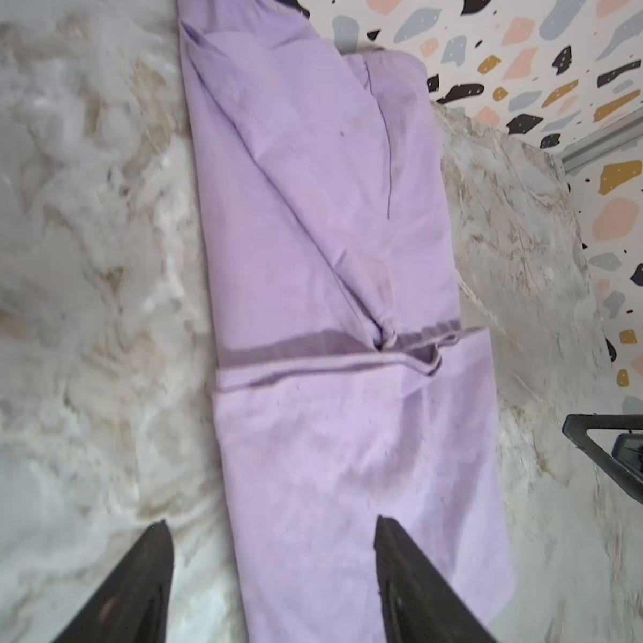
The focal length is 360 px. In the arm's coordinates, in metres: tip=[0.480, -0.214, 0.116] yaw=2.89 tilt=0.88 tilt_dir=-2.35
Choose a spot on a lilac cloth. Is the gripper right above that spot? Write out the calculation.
Lilac cloth: pixel (356, 405)
Where the gripper would land: (165, 498)
Error right in the picture: about 0.116 m
Error up in the picture: about 0.046 m
Picture right, in the arm's axes = (cos(yaw), sin(yaw)) = (cos(2.89), sin(2.89)) = (-0.969, 0.249)
Picture up, in the arm's axes = (-sin(yaw), cos(yaw)) = (-0.249, -0.969)
Move = error right * picture right + error up * picture up = 0.116 * (-0.969, 0.249) + 0.046 * (-0.249, -0.969) = (-0.124, -0.016) m
Target = tip + move = (0.480, -0.214) + (-0.124, -0.016) = (0.356, -0.230) m
Distance to move = sqrt((-0.124)^2 + (-0.016)^2) = 0.125 m
Lined up (within 0.02 m)? 0.125 >= 0.02, so no
